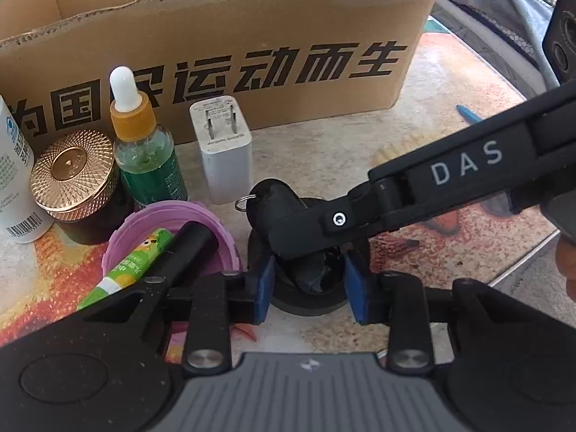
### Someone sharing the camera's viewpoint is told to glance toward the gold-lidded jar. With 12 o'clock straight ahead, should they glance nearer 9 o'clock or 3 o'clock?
9 o'clock

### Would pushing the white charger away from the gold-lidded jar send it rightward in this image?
yes

